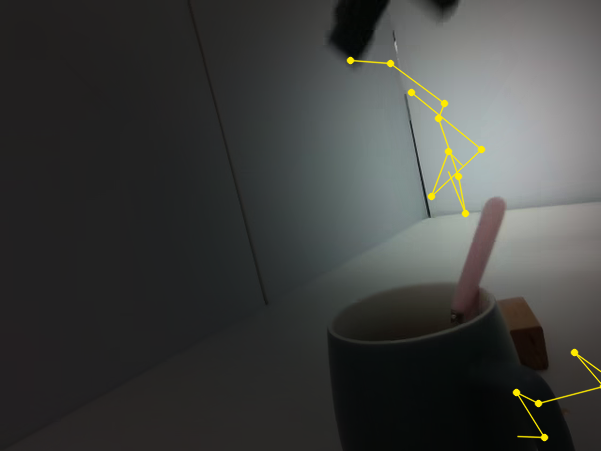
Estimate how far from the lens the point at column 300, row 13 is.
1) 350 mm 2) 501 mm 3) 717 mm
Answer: 3
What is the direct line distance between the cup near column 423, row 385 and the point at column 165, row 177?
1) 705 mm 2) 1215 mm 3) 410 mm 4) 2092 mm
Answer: 3
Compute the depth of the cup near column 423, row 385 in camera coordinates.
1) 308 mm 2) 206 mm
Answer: 2
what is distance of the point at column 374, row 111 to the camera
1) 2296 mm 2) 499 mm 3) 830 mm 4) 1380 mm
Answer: 3
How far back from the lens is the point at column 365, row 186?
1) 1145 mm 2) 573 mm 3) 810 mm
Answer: 3
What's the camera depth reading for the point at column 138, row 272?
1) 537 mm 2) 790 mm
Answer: 1
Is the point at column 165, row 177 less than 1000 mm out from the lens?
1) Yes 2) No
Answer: 1
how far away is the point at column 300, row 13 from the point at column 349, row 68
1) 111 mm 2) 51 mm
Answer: 1
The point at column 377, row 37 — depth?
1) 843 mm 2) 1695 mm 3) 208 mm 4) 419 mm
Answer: 1
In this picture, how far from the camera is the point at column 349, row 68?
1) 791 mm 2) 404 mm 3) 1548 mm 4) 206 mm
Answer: 1
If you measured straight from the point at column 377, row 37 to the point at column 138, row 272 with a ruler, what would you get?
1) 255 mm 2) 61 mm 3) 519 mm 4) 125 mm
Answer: 3
